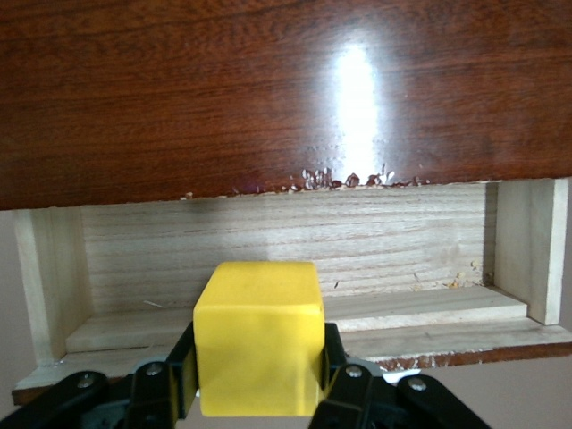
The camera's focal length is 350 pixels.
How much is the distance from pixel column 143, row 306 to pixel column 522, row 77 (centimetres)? About 26.8 cm apart.
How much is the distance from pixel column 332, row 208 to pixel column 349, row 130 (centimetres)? About 9.7 cm apart.
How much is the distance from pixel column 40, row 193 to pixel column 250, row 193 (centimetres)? About 9.4 cm apart.
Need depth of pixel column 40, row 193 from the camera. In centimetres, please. That's 15.3 cm.
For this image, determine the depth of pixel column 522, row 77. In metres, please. It's about 0.163 m away.
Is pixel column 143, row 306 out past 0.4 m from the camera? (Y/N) N.
